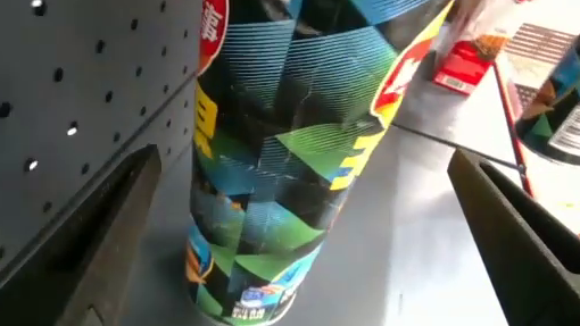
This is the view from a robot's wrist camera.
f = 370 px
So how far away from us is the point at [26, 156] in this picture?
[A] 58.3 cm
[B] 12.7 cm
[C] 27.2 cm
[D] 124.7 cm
[B] 12.7 cm
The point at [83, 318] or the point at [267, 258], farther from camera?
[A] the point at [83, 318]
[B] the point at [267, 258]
[B] the point at [267, 258]
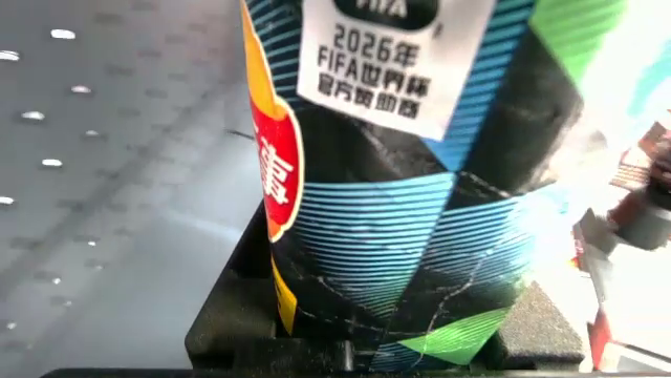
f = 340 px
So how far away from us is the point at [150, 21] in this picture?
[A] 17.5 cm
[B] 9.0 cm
[A] 17.5 cm
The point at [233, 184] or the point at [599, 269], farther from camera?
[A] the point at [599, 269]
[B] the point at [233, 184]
[A] the point at [599, 269]
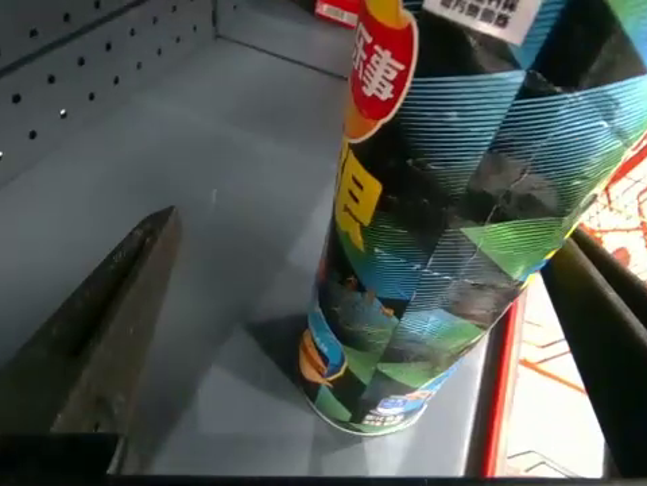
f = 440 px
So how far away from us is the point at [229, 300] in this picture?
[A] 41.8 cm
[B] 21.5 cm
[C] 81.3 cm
[B] 21.5 cm
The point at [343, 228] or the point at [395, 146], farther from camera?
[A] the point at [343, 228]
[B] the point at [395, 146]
[A] the point at [343, 228]
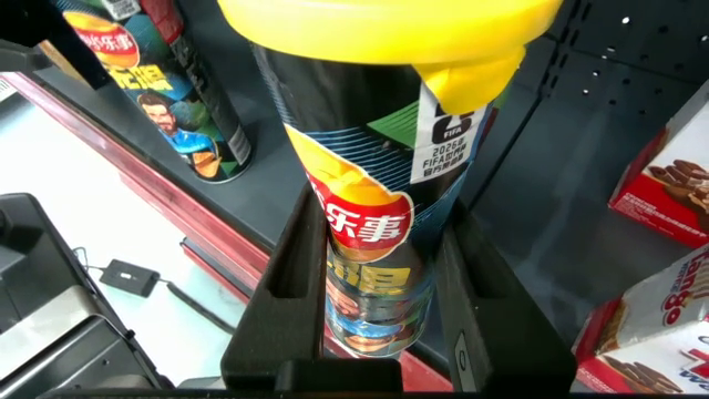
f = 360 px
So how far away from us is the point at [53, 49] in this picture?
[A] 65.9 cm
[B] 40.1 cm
[B] 40.1 cm
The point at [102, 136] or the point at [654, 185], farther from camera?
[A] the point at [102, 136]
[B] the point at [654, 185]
[A] the point at [102, 136]
